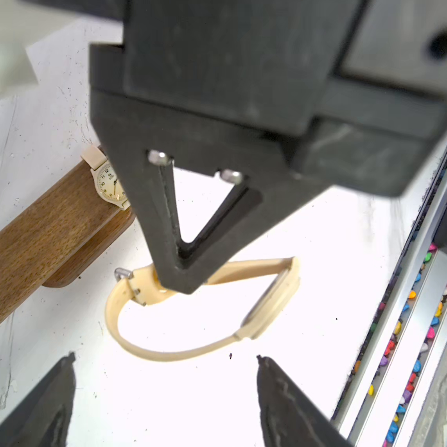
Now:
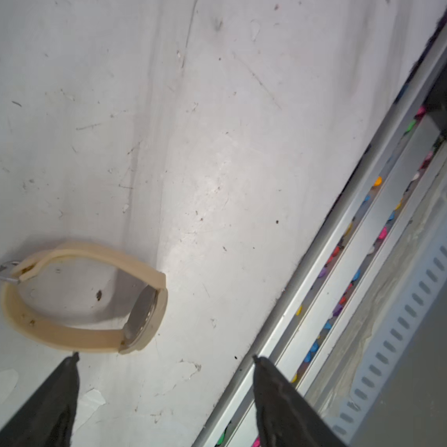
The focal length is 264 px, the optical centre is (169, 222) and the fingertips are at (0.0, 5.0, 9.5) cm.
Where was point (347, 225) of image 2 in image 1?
[395, 325]
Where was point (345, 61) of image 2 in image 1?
[360, 224]
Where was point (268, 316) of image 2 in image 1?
[343, 391]
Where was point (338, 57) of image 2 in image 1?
[356, 223]
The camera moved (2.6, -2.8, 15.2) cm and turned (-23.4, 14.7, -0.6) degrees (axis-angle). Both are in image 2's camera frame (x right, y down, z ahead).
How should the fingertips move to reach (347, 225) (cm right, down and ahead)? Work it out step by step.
Match in image 1: (395, 325)
Lens distortion: small
Corrected for the turn = (395, 325) rotated by (23.4, -14.7, 0.6) degrees = (287, 207)
Parallax in x = 287 - 347 = -60 px
Pixels from centre = 287 - 169 = 118 px
Depth = (focal length * move right - pixels from centre * move ahead) / parallax = (264 * 2.6 - 118 * 15.2) / (-60) = (686.4 - 1793.6) / (-60) = -1107.2 / (-60) = 18.5 cm
Right of the camera = (x - centre x) * depth / focal length = (347 - 169) * 18.5 / 264 = 12.5 cm
Down from the camera = (y - centre y) * depth / focal length = (225 - 222) * 18.5 / 264 = 0.2 cm
Offset = (right, down, depth) - fingertips = (12.5, 0.2, 18.5) - (0.0, 5.0, 9.5) = (12.5, -4.8, 9.0) cm
Would closing now pinch that exact spot? no
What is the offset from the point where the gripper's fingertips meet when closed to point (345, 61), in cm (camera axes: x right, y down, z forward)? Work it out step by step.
Match in image 1: (360, 224)
Lens distortion: small
Corrected for the turn = (360, 224) rotated by (23.4, -14.7, 0.6) degrees = (281, 119)
Parallax in x = 281 - 345 = -64 px
Pixels from centre = 281 - 169 = 112 px
Depth = (focal length * move right - pixels from centre * move ahead) / parallax = (264 * 2.6 - 112 * 15.2) / (-64) = (686.4 - 1702.4) / (-64) = -1016 / (-64) = 15.9 cm
Right of the camera: about 10.7 cm
Down from the camera: about -9.2 cm
Offset = (right, down, depth) - fingertips = (10.7, -9.2, 15.9) - (0.0, 5.0, 9.5) = (10.7, -14.2, 6.4) cm
Would closing now pinch that exact spot? no
